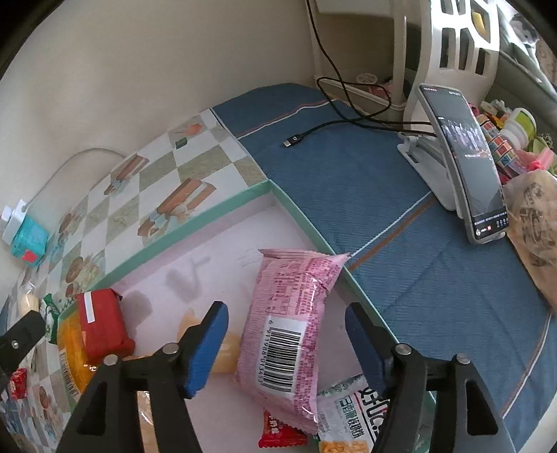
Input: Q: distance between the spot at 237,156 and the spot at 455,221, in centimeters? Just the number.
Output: 25.3
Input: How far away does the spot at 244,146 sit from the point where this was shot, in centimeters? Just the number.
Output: 27.1
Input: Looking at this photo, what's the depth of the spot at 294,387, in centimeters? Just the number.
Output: 8.4
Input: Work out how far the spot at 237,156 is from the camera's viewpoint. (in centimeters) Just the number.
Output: 25.8
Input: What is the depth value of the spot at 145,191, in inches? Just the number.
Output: 10.4
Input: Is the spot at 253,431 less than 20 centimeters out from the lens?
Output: yes
